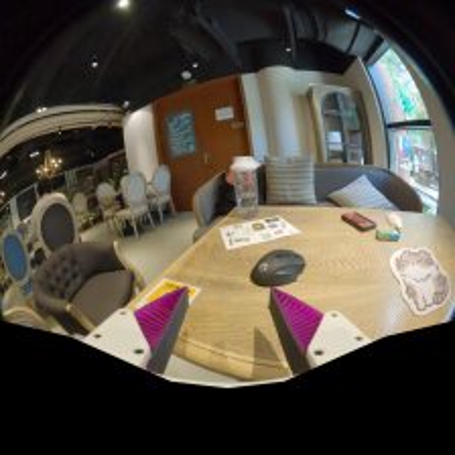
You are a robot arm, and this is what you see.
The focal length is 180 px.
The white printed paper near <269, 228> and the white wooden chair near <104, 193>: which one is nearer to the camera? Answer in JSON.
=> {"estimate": "white printed paper"}
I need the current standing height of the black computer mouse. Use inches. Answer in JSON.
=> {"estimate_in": 1.4}
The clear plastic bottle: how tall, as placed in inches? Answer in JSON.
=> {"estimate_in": 8.4}
